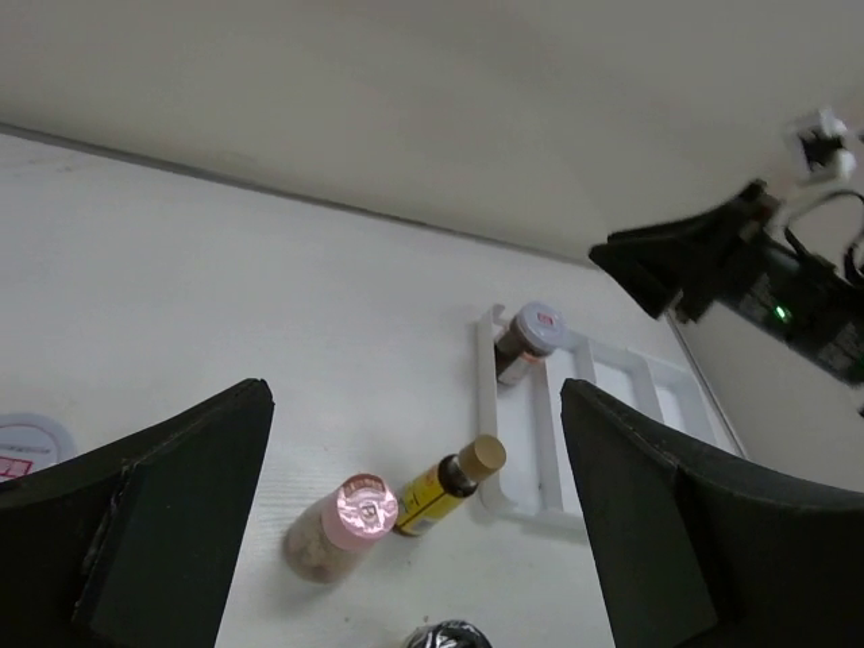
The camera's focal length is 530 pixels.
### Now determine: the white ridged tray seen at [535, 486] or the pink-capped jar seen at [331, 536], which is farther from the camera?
the white ridged tray

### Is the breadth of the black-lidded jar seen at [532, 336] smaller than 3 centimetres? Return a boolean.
false

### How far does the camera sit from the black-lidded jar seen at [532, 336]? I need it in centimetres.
That's 57.9 centimetres.

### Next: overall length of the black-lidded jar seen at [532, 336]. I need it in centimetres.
close to 9.4 centimetres

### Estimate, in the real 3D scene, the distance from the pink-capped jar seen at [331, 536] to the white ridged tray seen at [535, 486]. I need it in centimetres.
That's roughly 27.9 centimetres.

